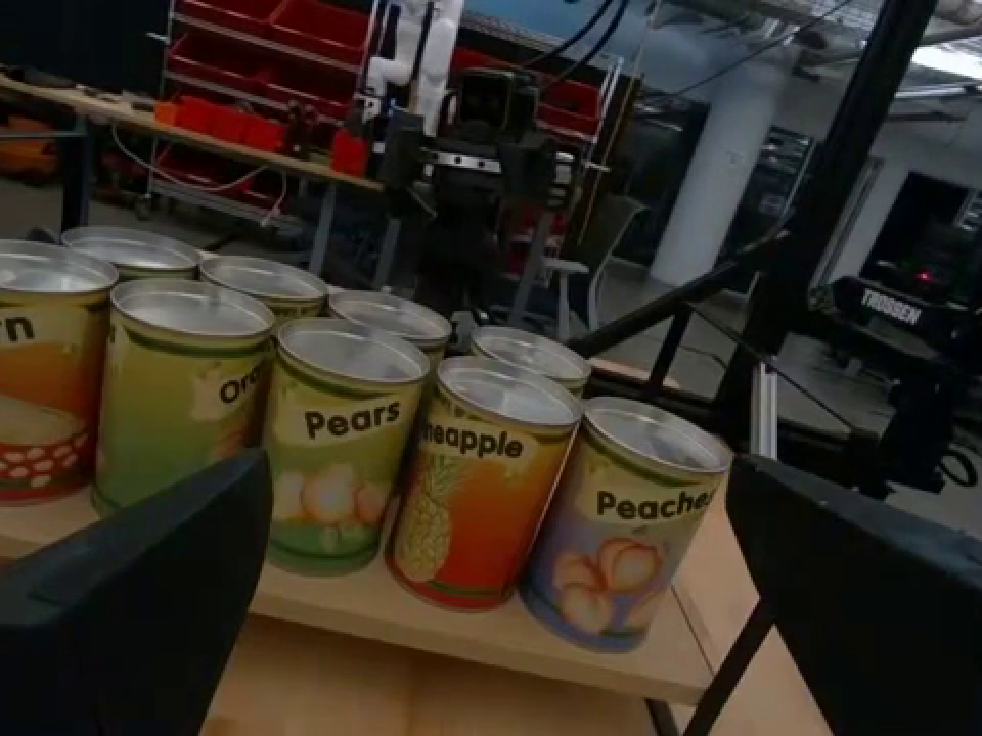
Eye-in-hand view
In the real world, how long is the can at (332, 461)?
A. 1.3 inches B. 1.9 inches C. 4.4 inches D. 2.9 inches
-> C. 4.4 inches
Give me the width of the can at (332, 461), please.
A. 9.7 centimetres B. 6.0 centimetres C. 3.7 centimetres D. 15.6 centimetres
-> B. 6.0 centimetres
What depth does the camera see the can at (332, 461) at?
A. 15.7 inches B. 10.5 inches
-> B. 10.5 inches
